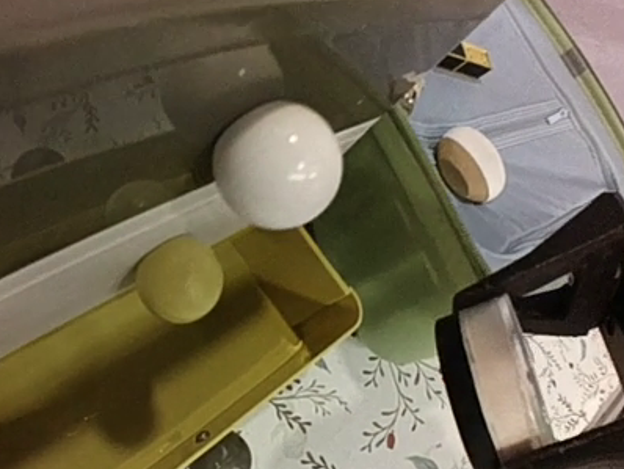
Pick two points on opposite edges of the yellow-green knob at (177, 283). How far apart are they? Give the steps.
Physical size ≈ 2.8 cm
Opposite edges: (145, 305), (217, 257)
Size in pixels = √((217 − 145)² + (305 − 257)²) = 87 px
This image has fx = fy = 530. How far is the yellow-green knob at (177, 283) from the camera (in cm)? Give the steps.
Depth = focal length × physical size ÷ size in pixels = 530 × 2.8 ÷ 87 = 17.1 cm
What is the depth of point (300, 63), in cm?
10.0
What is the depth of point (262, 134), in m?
0.105
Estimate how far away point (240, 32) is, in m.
0.077
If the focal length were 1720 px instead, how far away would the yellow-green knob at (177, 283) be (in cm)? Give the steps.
Depth = focal length × physical size ÷ size in pixels = 1720 × 2.8 ÷ 87 = 55.4 cm
